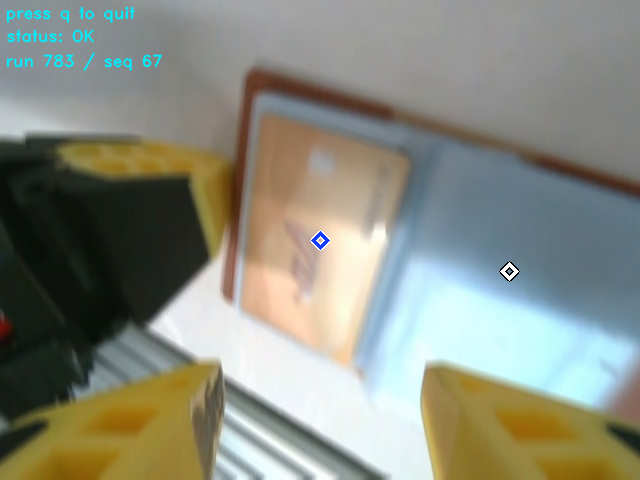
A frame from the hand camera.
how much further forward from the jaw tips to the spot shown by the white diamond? Roughly 2.9 centimeters.
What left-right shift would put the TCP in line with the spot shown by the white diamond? Roughly 5.4 centimeters to the right.
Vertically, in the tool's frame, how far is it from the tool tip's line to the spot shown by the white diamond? 1.3 centimeters up relative to the gripper axis.
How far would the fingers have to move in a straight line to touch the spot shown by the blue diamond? roughly 6.0 centimeters
